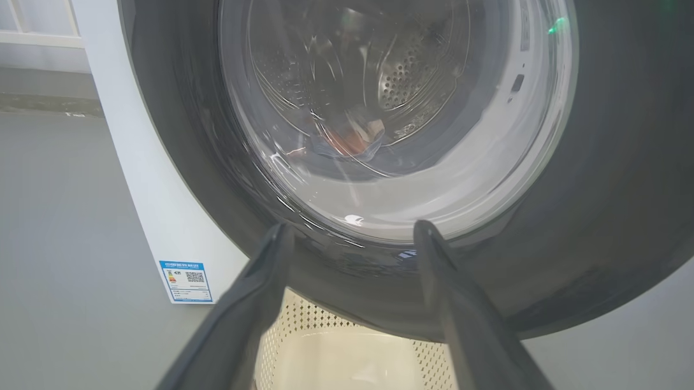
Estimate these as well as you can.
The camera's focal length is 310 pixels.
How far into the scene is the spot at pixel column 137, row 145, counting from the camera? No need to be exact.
14 inches.
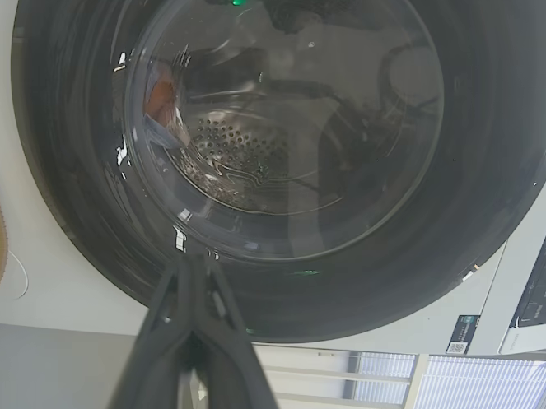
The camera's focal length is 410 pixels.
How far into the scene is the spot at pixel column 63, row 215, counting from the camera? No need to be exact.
15 inches.
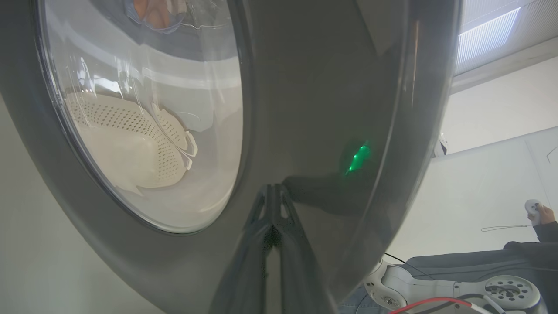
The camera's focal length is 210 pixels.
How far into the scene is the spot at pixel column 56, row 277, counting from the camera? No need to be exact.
14 inches.
